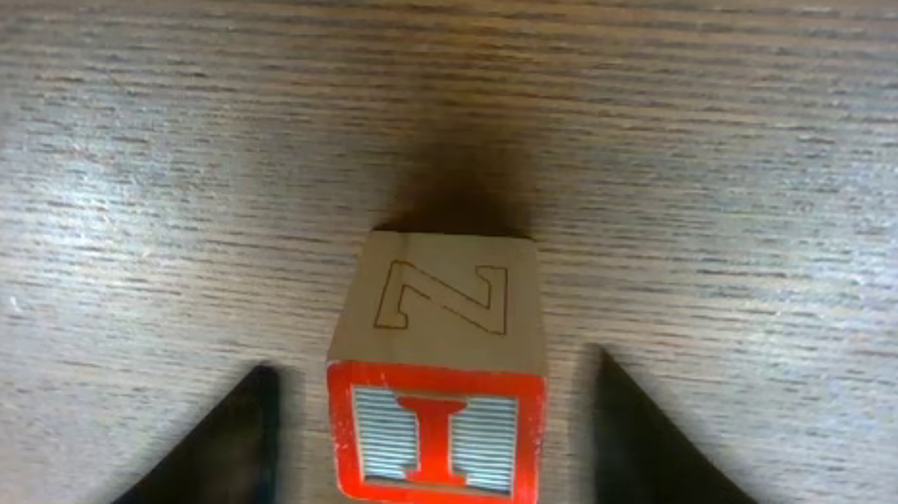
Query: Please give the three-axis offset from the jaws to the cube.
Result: right: 4 mm / up: 13 mm / back: 6 mm
